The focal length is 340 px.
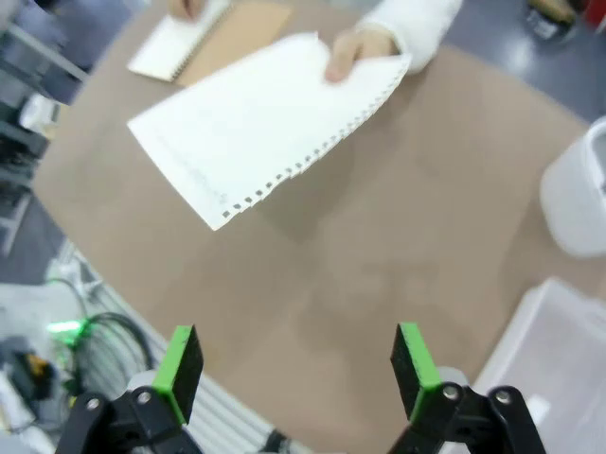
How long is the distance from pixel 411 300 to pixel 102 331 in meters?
0.644

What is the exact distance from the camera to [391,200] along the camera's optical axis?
16.25 inches

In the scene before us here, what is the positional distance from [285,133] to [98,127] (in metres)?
0.518

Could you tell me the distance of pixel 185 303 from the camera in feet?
1.502

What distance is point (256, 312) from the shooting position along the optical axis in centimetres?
43.1

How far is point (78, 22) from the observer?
2.193 metres

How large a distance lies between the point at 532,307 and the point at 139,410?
0.347 metres

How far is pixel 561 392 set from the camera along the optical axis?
0.312 meters

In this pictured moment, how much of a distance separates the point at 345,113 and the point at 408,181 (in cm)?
19.3

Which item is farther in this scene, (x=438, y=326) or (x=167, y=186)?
(x=167, y=186)

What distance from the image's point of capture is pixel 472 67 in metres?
0.416

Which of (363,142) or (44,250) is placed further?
(44,250)

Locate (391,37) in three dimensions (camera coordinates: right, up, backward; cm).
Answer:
(9.5, 21.5, -31.9)

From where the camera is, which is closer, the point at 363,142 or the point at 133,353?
the point at 363,142

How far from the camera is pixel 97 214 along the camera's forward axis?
52.8cm

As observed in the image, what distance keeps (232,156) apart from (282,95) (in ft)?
0.278

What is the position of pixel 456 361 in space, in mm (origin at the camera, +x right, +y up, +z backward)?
(181, -147, -360)

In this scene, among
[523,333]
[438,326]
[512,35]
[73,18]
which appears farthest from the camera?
[73,18]

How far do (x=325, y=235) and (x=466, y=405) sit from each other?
0.344 m

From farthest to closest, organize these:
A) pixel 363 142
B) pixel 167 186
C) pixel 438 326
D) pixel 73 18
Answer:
pixel 73 18 > pixel 167 186 > pixel 363 142 > pixel 438 326

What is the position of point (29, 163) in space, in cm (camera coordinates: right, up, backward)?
(-180.5, 49.1, -172.4)

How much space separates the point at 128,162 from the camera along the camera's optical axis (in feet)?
1.729

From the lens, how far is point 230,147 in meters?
0.241
